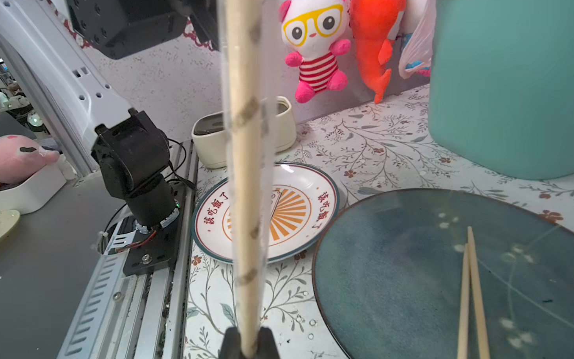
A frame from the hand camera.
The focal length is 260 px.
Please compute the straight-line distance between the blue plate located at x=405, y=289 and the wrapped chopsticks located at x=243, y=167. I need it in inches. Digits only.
9.4
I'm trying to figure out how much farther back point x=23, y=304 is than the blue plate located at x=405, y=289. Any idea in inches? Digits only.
1.9
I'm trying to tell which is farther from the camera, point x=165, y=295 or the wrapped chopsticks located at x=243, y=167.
point x=165, y=295
